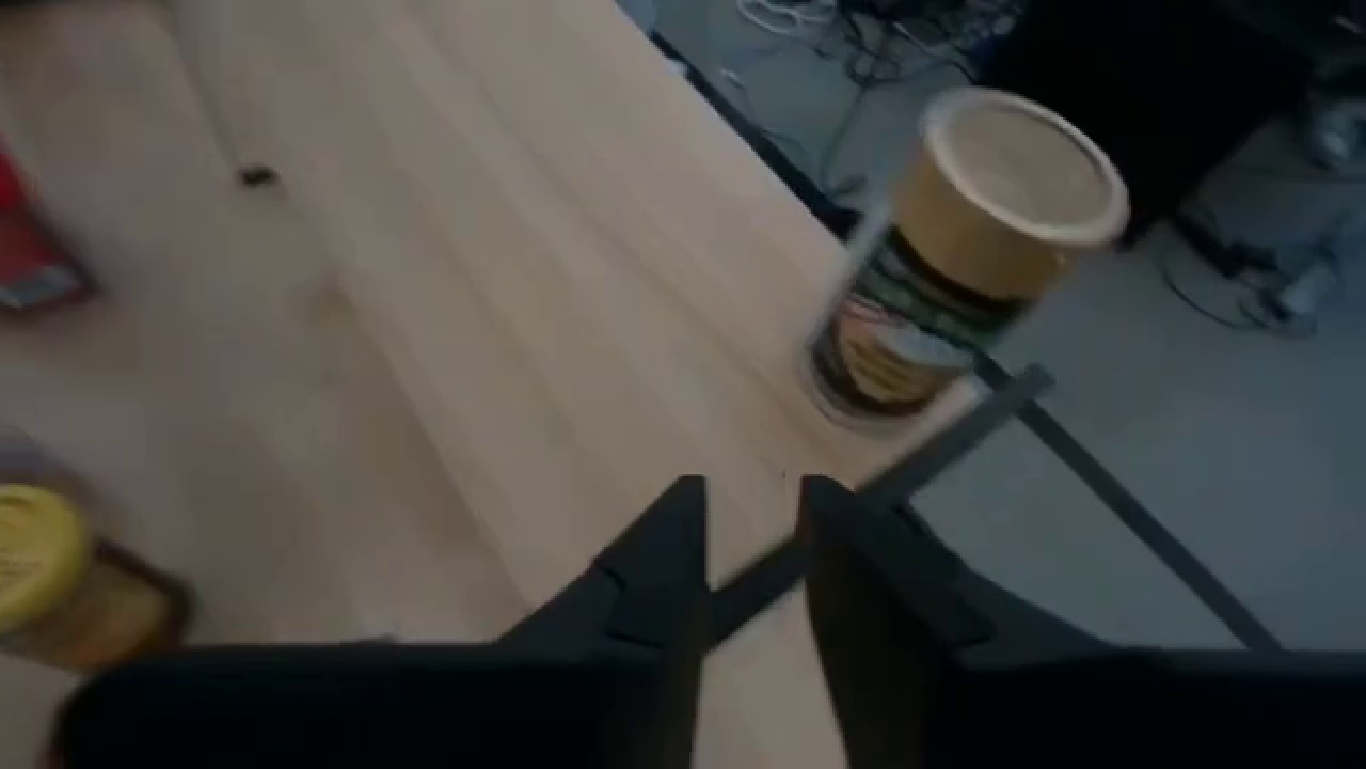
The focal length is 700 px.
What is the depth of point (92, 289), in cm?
38.8
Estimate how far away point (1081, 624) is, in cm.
125.6
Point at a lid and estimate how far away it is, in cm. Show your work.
Pixel: (45, 537)
Opposite edges: (45, 492), (45, 611)
Size in pixels = 611 - 492 = 119 px
True size ≈ 3.9 cm
Depth = focal length · true size / size in pixels = 700 · 3.9 / 119 = 22.9 cm
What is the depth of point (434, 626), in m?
0.34
